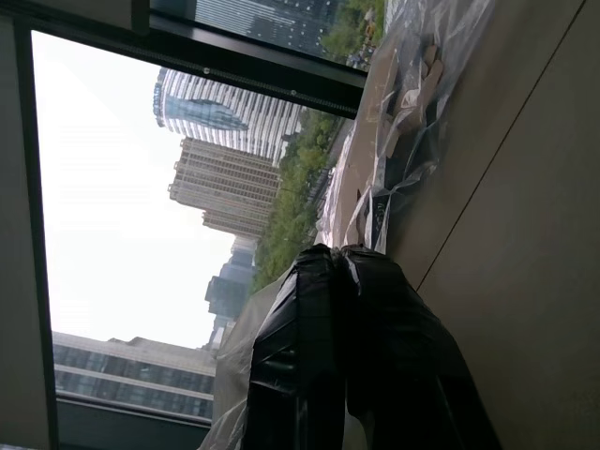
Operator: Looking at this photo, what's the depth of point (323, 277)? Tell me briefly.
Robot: Depth: 74 millimetres.
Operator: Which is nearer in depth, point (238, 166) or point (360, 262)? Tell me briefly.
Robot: Going with point (360, 262).
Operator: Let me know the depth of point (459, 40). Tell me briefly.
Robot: 185 millimetres, roughly.
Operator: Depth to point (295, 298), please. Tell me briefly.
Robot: It's 68 millimetres away.
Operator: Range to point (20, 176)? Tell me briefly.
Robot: It's roughly 900 millimetres from the lens.
